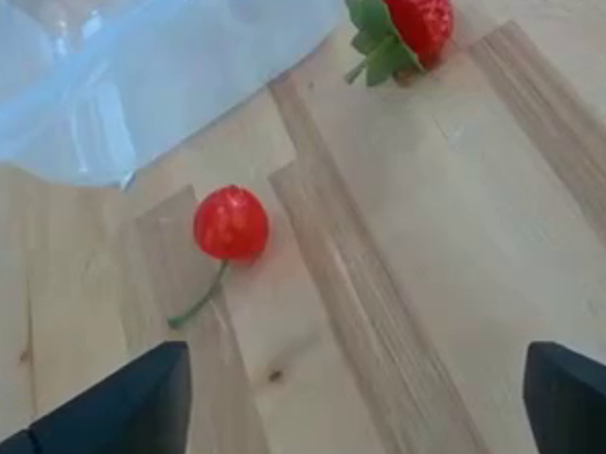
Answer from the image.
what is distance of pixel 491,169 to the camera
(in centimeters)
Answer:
21.5 cm
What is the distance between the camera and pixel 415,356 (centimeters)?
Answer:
19.0 cm
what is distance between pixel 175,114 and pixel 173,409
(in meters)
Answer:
0.191 m
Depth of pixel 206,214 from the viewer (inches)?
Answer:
8.9 in
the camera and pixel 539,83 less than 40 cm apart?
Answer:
yes
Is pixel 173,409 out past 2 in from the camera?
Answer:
yes
